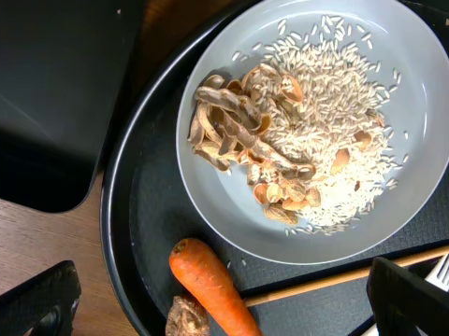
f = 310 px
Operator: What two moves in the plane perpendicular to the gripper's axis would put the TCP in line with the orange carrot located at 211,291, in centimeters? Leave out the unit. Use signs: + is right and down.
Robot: [-1.0, 10.6]
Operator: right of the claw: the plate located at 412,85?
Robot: Yes.
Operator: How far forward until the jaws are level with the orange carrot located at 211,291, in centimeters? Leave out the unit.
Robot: 8.9
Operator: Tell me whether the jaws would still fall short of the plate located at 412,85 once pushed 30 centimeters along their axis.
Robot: No.
